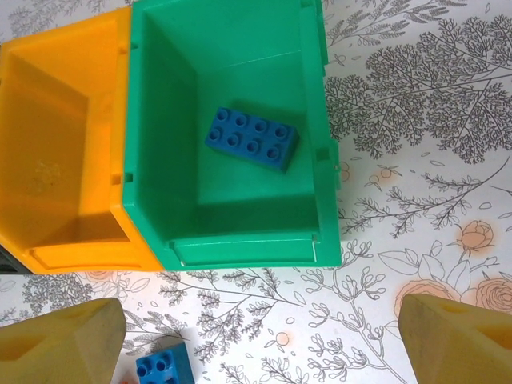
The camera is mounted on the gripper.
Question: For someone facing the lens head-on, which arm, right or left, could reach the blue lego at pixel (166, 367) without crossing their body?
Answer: Right.

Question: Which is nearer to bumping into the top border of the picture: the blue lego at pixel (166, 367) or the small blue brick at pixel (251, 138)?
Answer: The small blue brick.

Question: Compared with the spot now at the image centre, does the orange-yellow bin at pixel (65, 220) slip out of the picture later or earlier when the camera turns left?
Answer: Later.

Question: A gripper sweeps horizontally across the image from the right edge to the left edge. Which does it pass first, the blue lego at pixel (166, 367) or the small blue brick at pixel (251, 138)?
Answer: The small blue brick.

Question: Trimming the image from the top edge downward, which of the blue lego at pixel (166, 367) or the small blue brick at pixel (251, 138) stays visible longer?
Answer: The blue lego.

